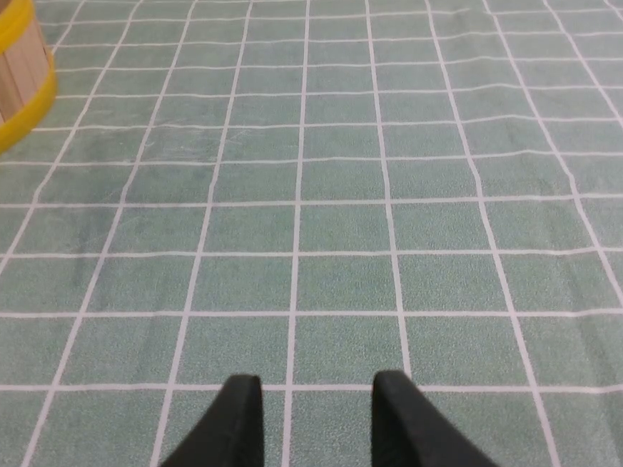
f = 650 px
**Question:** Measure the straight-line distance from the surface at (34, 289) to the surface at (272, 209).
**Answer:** Roughly 12.5 centimeters

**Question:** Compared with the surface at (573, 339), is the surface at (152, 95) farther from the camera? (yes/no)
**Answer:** Yes

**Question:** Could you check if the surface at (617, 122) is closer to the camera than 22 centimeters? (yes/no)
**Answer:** No

